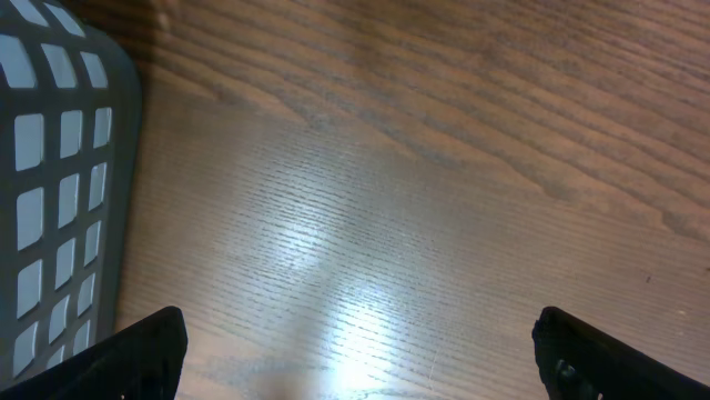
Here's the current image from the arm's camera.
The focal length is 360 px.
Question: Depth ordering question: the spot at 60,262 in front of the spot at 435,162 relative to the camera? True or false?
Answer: True.

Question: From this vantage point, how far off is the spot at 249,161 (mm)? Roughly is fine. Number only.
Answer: 245

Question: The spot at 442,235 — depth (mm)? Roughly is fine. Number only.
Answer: 252

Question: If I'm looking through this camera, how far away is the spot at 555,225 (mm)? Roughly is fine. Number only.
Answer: 245

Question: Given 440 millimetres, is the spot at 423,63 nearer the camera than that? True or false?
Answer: True.

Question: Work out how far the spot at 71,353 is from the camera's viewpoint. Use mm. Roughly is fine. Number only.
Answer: 224

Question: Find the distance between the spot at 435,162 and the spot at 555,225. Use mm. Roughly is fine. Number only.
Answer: 94

